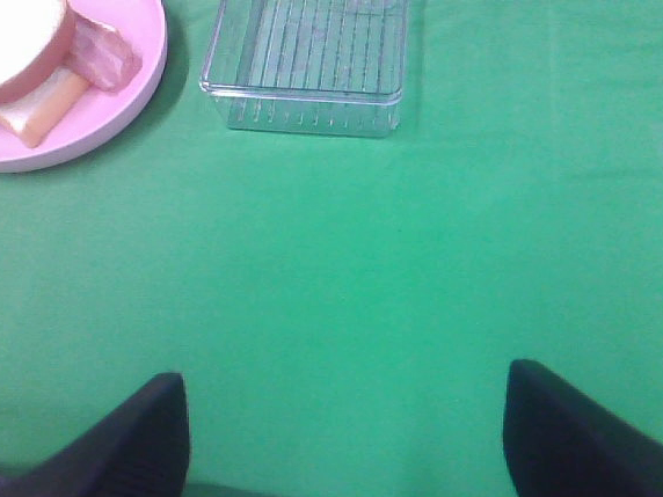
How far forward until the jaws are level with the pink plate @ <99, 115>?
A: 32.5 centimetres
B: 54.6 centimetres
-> A
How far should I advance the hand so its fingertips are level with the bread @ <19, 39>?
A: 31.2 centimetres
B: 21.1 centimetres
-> A
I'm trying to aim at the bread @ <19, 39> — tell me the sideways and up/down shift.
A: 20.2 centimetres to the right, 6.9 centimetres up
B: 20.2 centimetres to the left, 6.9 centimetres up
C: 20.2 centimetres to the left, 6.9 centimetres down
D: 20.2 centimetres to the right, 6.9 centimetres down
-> B
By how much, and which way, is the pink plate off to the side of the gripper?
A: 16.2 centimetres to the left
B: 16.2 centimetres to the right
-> A
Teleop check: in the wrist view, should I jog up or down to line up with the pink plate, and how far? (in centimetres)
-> 1.9 centimetres up
